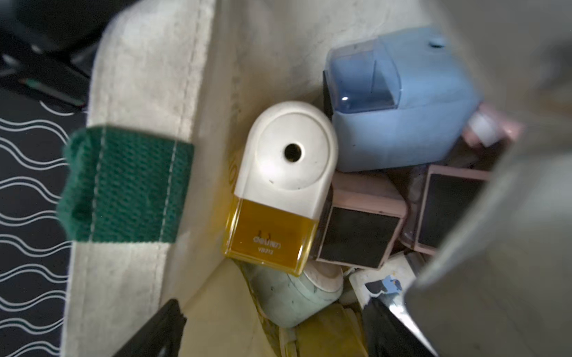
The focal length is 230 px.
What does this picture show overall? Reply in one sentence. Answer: A pale fabric container holds several pencil sharpeners in various colours, seen from close above.
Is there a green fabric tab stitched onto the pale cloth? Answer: Yes, there is.
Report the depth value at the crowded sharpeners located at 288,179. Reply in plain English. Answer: Estimated at 11.0 cm.
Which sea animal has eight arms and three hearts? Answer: The octopus
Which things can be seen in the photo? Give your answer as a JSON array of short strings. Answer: ["white and amber pencil sharpener", "light blue pencil sharpener", "pink and dark sharpeners", "pale fabric container", "green fabric tab", "dark surface with wavy white lines", "black gripper parts"]
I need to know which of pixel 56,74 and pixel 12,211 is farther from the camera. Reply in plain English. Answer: It's pixel 12,211.
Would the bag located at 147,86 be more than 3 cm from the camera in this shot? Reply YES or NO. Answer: YES
